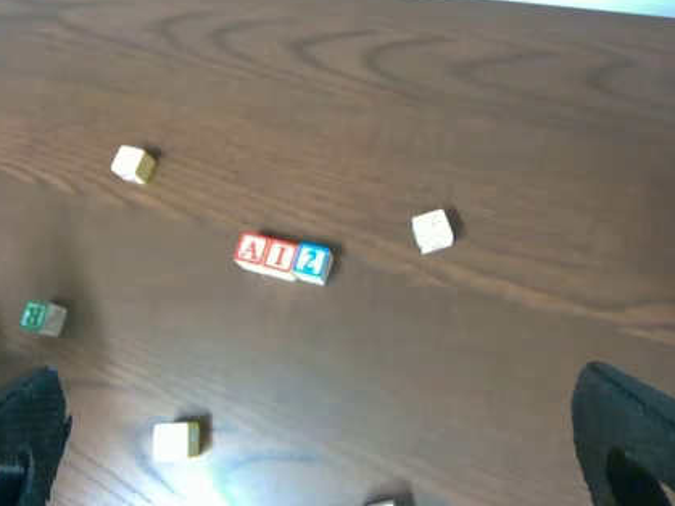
The side offset from the fingertips to the ball block located at (174, 435) works out to 12.4 cm left.
The camera sees the ball block located at (174, 435) at a depth of 46.6 cm.
